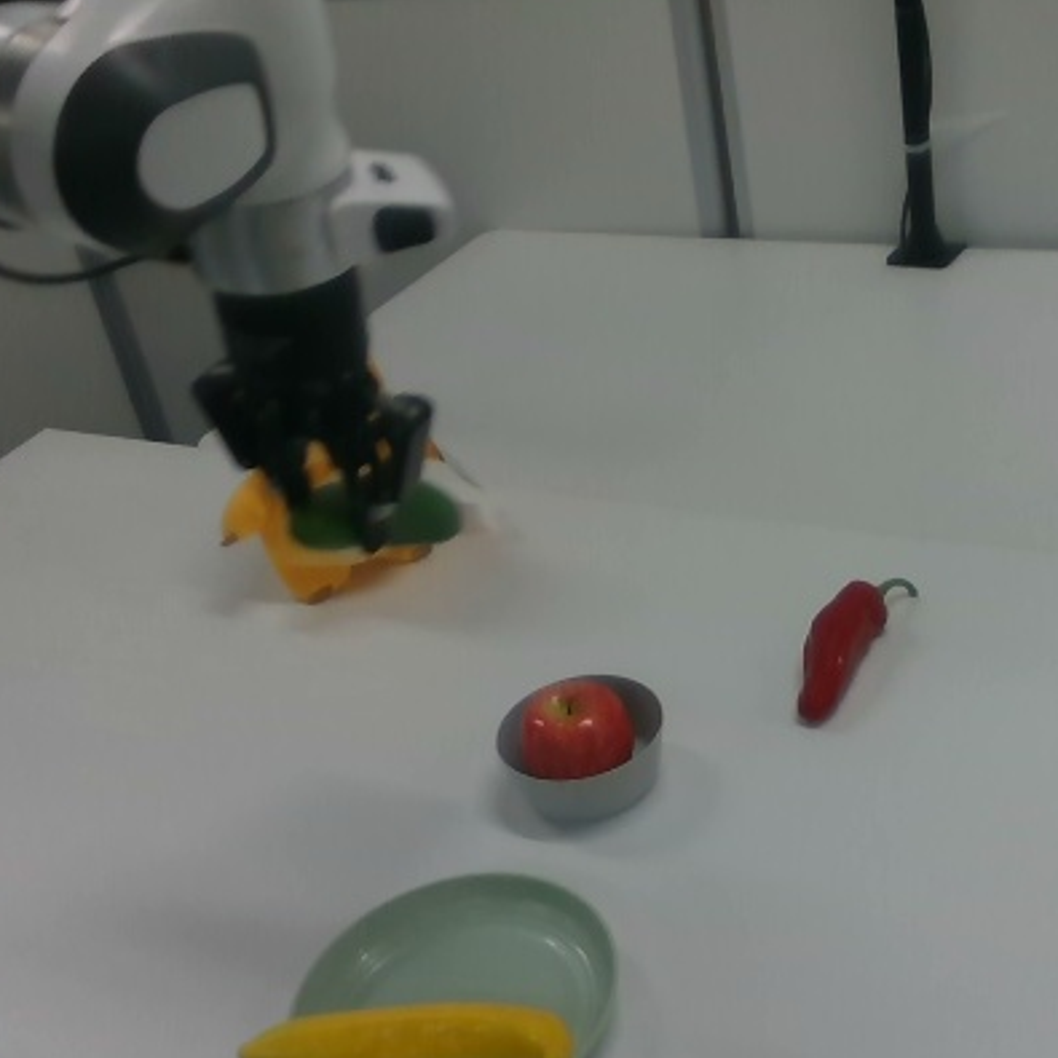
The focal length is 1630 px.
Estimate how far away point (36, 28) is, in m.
0.687
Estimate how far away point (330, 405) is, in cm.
87.0
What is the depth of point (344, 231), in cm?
80.1
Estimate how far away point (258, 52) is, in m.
0.730
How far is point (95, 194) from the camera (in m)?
0.675
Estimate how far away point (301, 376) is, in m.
0.837
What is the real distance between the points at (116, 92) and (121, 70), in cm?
1.0
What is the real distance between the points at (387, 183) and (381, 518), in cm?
19.2
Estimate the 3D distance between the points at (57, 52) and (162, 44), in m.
0.042
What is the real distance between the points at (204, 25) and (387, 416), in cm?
23.0
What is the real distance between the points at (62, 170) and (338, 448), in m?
0.242
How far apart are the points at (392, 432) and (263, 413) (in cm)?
7.5
